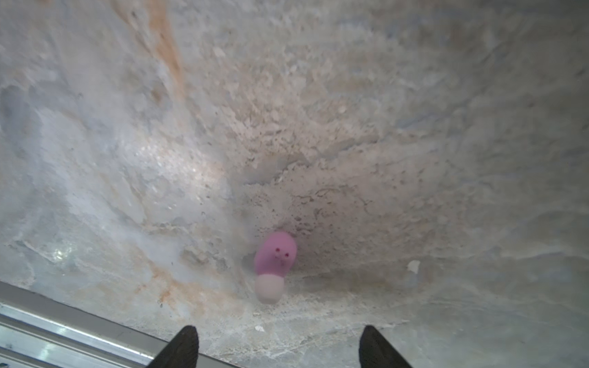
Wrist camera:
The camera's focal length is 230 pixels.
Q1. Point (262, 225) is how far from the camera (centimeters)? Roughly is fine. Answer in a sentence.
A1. It's 10 cm away.

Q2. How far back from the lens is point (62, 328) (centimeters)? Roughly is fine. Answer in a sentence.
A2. Point (62, 328) sits about 11 cm away.

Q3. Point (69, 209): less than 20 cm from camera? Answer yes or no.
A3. Yes

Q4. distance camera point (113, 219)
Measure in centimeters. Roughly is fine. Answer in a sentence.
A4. Point (113, 219) sits about 10 cm away.

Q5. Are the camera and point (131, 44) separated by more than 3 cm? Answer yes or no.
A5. Yes

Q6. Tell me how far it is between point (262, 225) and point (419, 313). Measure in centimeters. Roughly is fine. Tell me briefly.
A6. 9 cm or so.

